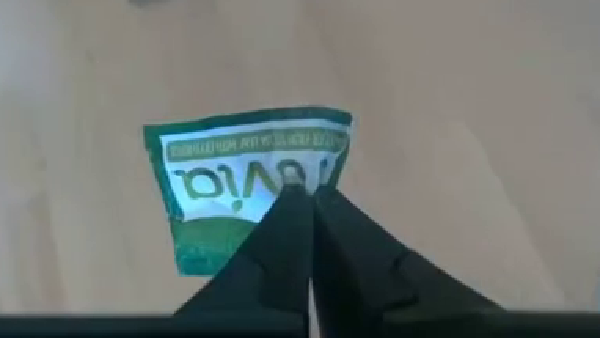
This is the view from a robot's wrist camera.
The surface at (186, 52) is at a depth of 292 mm.
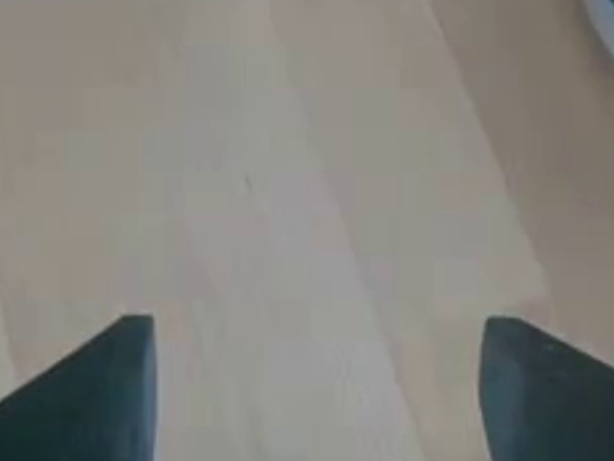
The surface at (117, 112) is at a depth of 229 mm.
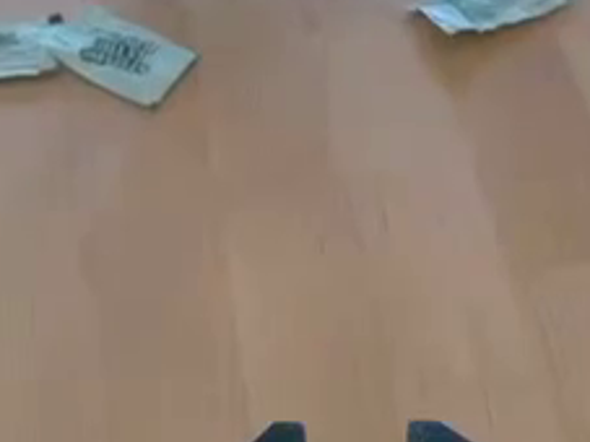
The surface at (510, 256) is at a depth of 299 mm.
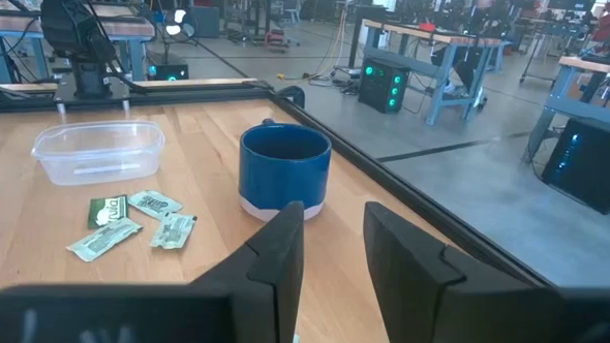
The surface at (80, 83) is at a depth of 603 mm.
